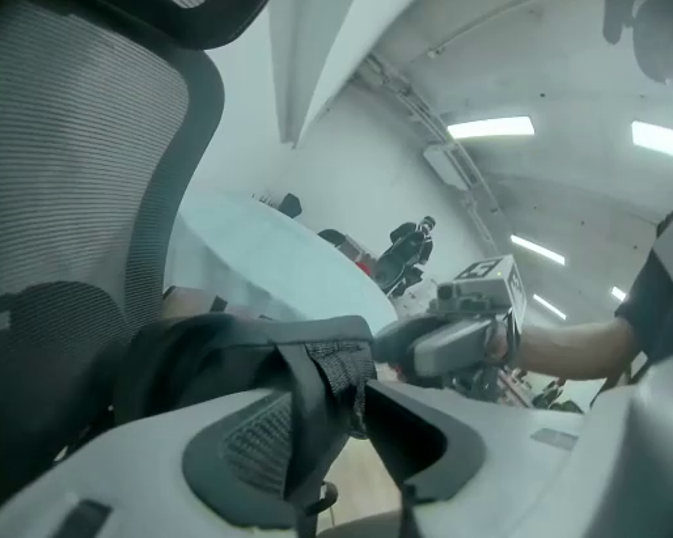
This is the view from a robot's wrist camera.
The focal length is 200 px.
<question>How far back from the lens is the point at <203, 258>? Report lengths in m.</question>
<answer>The point at <203, 258> is at a depth of 0.337 m.</answer>
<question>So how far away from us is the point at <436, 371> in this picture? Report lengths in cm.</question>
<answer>The estimated depth of the point at <436, 371> from the camera is 12.2 cm.</answer>
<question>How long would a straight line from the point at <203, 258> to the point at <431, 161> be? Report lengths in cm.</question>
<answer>The direct distance between the point at <203, 258> and the point at <431, 161> works out to 421.2 cm.</answer>
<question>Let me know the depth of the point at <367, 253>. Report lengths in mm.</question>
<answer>In camera coordinates, the point at <367, 253> has a depth of 3230 mm.</answer>
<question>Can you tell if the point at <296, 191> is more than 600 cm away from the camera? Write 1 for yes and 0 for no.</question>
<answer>0</answer>
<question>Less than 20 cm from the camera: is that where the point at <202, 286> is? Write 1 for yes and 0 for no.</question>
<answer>0</answer>
